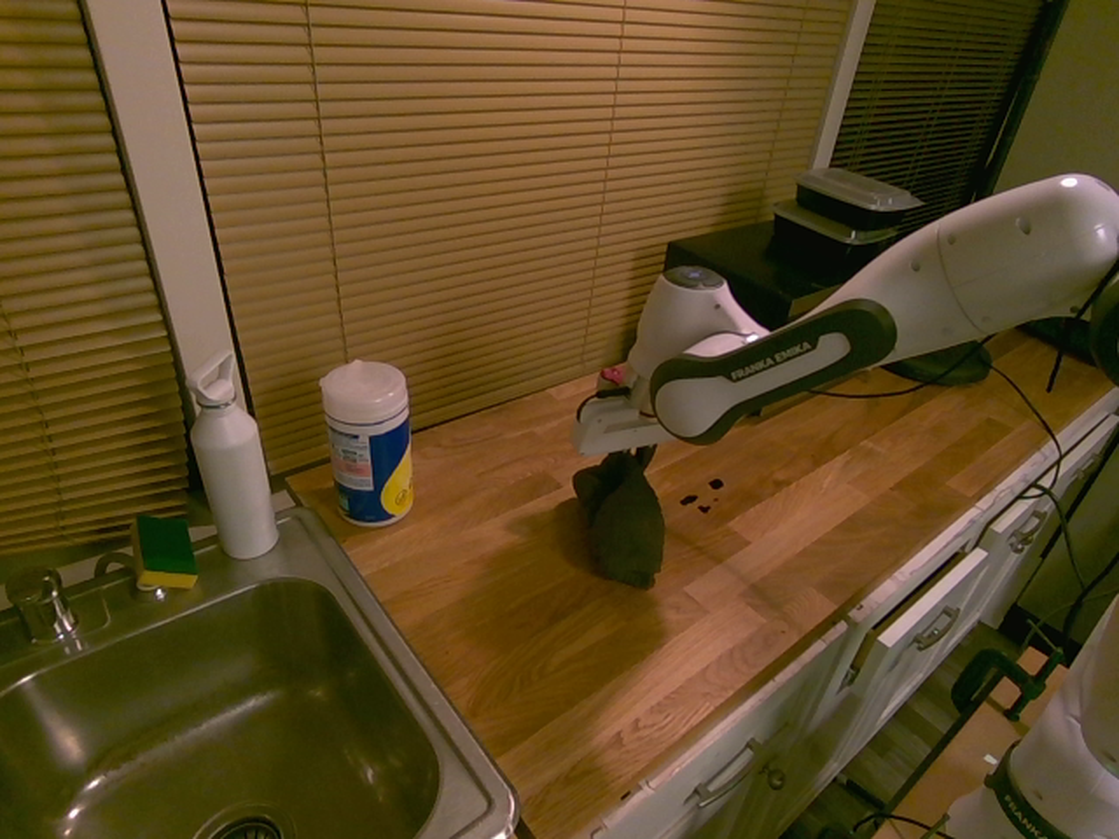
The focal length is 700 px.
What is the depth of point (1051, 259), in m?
0.524
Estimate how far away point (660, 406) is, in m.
0.733
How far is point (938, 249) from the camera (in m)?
0.580
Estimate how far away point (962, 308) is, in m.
0.576
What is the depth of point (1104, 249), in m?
0.510
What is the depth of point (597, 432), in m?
0.879
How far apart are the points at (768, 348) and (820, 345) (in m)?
0.047
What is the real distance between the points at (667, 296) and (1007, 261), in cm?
33.2
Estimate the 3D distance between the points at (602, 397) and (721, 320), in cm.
17.3
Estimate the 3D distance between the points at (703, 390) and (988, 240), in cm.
26.9
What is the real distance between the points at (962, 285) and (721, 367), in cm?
21.3
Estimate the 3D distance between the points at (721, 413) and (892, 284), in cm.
19.3
